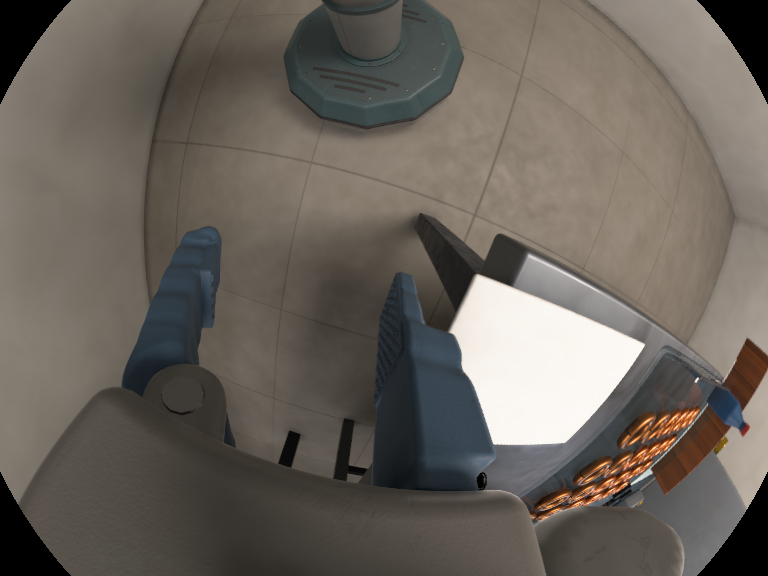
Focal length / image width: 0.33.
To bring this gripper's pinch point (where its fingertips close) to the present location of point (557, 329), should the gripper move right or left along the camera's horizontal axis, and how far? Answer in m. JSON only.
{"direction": "right", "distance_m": 0.095}

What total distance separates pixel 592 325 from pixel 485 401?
8.2 centimetres

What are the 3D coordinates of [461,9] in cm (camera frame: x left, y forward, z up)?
(-28.7, 50.9, 103.3)

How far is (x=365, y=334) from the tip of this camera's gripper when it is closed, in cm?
92.9

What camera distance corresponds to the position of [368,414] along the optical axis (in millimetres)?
1263

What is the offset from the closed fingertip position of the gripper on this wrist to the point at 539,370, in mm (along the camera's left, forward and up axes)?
(-93, -14, -46)

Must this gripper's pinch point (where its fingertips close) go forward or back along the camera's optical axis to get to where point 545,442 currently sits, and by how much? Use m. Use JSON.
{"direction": "forward", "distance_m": 0.023}

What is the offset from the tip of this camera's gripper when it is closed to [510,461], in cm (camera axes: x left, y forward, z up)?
(-11.8, 3.8, -16.0)

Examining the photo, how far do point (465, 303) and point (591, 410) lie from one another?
0.586 ft

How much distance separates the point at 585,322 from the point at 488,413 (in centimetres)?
8.5

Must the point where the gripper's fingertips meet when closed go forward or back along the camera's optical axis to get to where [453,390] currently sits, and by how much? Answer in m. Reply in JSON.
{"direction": "back", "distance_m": 0.083}

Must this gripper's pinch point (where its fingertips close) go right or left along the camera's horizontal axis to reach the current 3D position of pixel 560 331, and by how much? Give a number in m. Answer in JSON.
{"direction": "right", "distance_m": 0.098}

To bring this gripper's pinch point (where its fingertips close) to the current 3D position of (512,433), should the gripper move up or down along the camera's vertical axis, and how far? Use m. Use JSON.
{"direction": "down", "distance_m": 0.107}

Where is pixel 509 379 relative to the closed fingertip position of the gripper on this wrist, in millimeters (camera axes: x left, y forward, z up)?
(-73, -12, -50)

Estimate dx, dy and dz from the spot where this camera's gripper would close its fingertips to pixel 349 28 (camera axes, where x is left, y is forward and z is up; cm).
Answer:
(7.2, 18.5, 53.7)

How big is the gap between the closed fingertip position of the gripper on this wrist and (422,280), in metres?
0.818

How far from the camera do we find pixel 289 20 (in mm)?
536

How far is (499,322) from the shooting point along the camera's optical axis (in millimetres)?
117

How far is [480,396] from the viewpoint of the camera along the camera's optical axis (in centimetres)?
13.8

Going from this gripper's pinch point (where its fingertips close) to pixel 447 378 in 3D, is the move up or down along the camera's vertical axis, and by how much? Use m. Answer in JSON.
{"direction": "down", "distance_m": 0.021}
